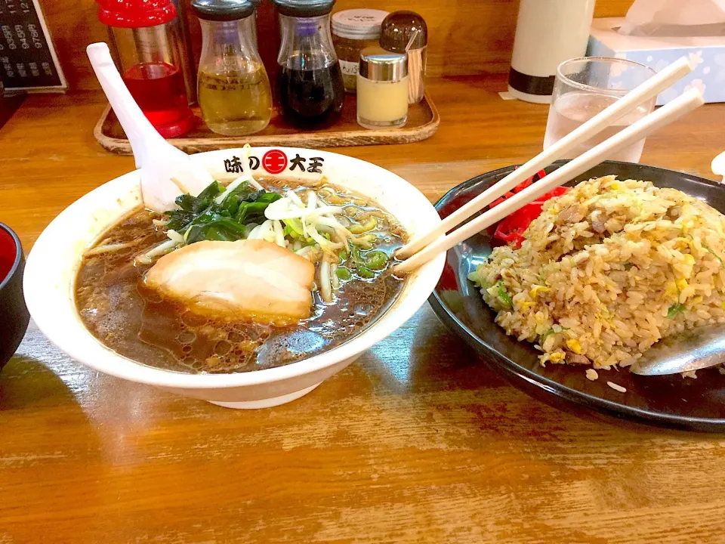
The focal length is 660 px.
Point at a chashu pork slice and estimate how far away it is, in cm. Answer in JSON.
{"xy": [237, 280], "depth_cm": 32.4}
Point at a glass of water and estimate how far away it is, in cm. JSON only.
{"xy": [593, 98], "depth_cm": 47.6}
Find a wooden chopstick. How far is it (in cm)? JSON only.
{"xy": [558, 177], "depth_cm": 28.0}
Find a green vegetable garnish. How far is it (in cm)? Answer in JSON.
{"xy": [220, 214], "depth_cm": 37.0}
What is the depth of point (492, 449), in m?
0.303
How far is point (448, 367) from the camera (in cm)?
34.0
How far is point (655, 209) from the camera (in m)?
0.332
